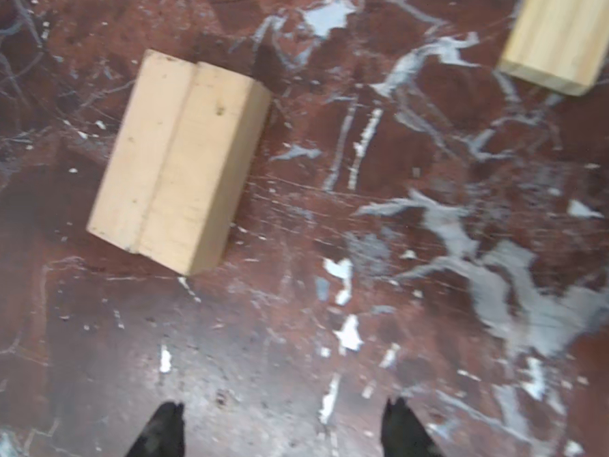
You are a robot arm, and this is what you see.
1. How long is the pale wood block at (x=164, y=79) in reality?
0.074 meters
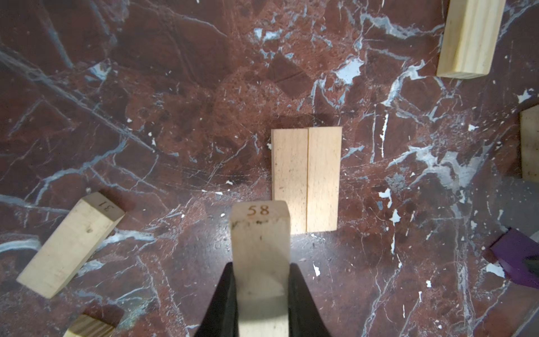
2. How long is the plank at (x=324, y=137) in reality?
0.075 meters
